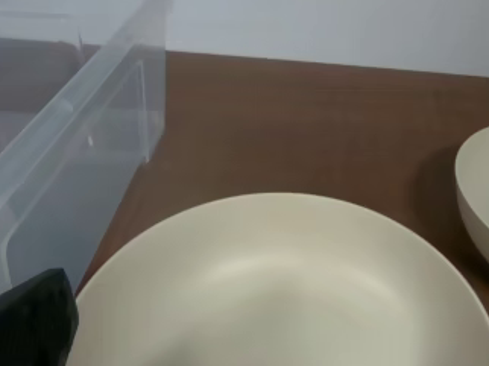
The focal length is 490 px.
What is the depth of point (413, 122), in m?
0.512
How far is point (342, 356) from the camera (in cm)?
27.3
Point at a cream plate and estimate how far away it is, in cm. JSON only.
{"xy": [286, 299], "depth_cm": 30.5}
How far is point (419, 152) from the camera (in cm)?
46.0
